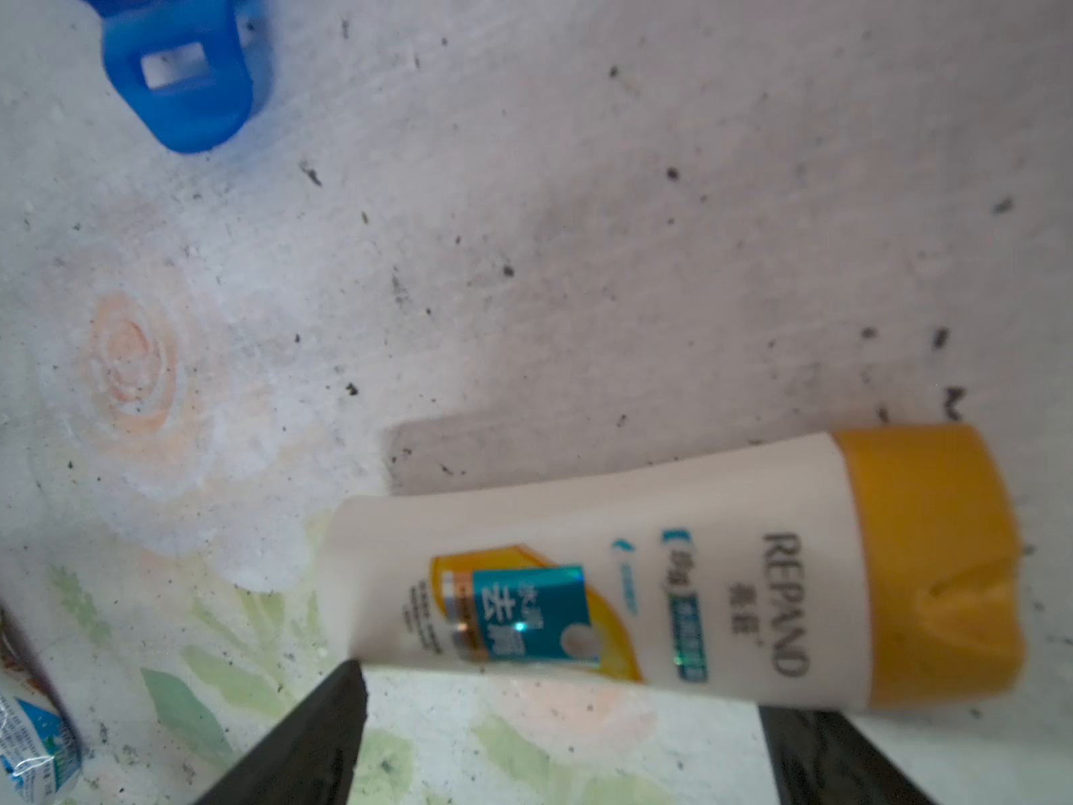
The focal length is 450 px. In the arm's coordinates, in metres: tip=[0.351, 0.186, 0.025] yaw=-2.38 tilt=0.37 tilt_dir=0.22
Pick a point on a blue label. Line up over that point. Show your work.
Blue label: pixel (533, 605)
Where the gripper would land: (586, 618)
Gap right in the image ≈ -0.003 m
Gap up in the image ≈ 0.023 m
Image right, in the arm's axes = (cos(yaw), sin(yaw)) = (cos(-2.38), sin(-2.38)) = (-0.724, -0.690)
Image up, in the arm's axes = (-sin(yaw), cos(yaw)) = (0.690, -0.724)
Move = gap right × image right + gap up × image up = -0.003 × (-0.724, -0.690) + 0.023 × (0.690, -0.724) = (0.018, -0.015) m
New position = tip + move = (0.351, 0.186) + (0.018, -0.015) = (0.369, 0.171) m
Distance to move = √(0.018² + (-0.015)²) = 0.023 m
Lined up to begin with (within 0.02 m)? 0.023 ≥ 0.02, so no
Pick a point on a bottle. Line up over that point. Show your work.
Bottle: pixel (801, 571)
Where the gripper would land: (586, 618)
Gap right in the image ≈ 0.039 m
Gap up in the image ≈ 0.037 m
Image right, in the arm's axes = (cos(yaw), sin(yaw)) = (cos(-2.38), sin(-2.38)) = (-0.724, -0.690)
Image up, in the arm's axes = (-sin(yaw), cos(yaw)) = (0.690, -0.724)
Move = gap right × image right + gap up × image up = 0.039 × (-0.724, -0.690) + 0.037 × (0.690, -0.724) = (-0.003, -0.054) m
New position = tip + move = (0.351, 0.186) + (-0.003, -0.054) = (0.348, 0.132) m
Distance to move = √((-0.003)² + (-0.054)²) = 0.054 m
Lined up to begin with (within 0.02 m)? 0.054 ≥ 0.02, so no
